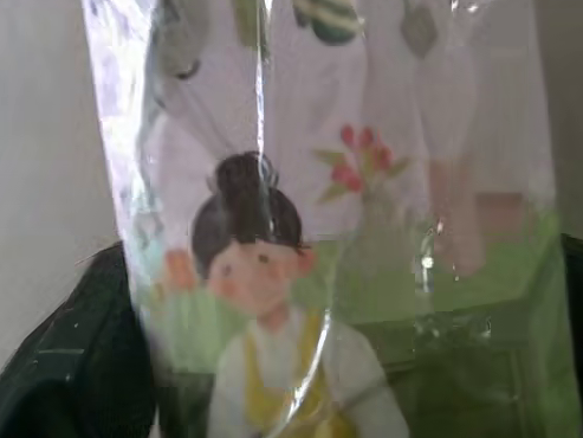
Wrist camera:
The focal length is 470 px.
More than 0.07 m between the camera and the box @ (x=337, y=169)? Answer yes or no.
No
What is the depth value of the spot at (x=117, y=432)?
0.07 m
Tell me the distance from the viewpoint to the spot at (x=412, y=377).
0.06 m
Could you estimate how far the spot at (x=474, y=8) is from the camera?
0.06 m
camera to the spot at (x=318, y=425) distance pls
0.06 m
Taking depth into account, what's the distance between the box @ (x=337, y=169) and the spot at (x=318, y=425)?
0.03 m
